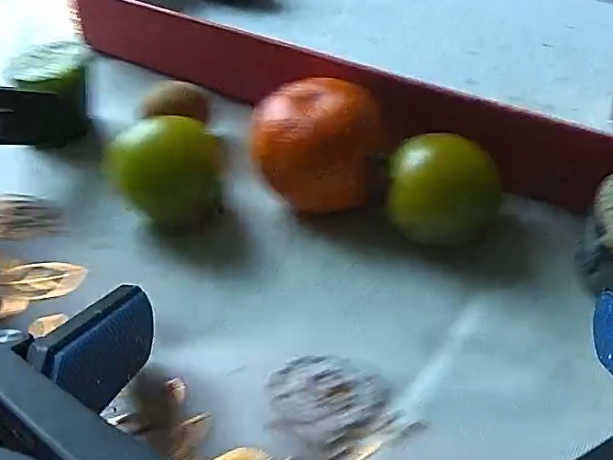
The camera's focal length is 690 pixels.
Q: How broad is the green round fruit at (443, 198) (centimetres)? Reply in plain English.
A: Best guess: 3.3 centimeters.
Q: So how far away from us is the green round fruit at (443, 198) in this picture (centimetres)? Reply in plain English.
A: 19.1 centimeters.
